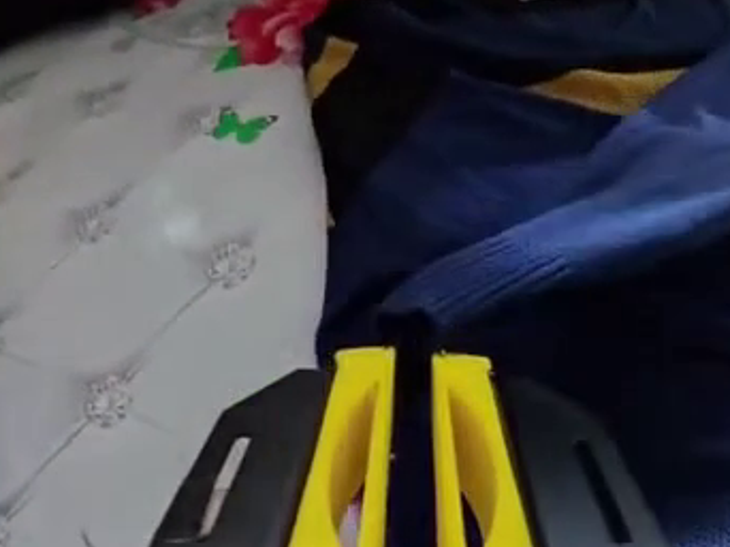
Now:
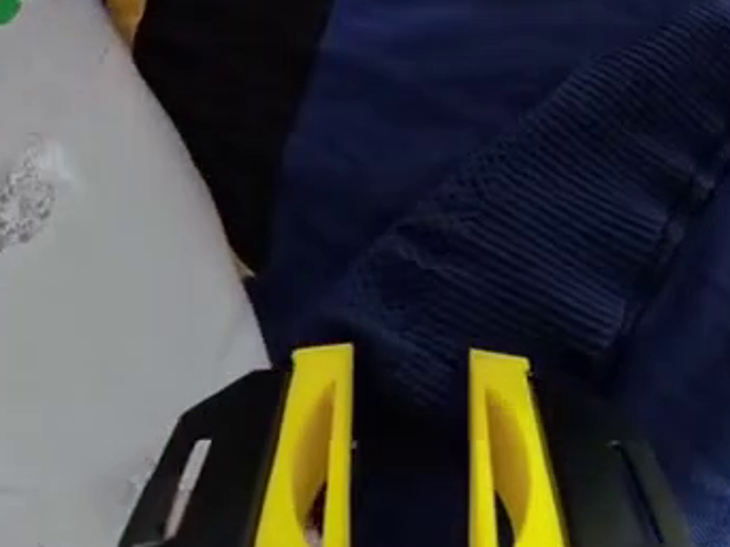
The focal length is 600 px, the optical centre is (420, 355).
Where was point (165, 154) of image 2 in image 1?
[329, 267]
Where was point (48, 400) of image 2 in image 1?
[210, 384]
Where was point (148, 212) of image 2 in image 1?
[309, 297]
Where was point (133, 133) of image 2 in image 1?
[313, 247]
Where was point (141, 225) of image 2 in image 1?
[303, 303]
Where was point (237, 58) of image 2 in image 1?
[389, 224]
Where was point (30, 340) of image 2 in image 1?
[211, 346]
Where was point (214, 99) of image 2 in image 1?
[368, 244]
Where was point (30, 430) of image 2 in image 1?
[192, 397]
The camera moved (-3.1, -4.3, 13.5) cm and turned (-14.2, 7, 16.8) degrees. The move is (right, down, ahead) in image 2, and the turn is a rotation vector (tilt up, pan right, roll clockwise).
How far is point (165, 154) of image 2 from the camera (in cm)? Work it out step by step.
In image 1: (329, 267)
Lens distortion: too large to triangulate
Depth ≈ 22.6 cm
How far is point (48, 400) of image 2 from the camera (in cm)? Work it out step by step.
In image 1: (210, 384)
Lens distortion: too large to triangulate
Depth ≈ 21.0 cm
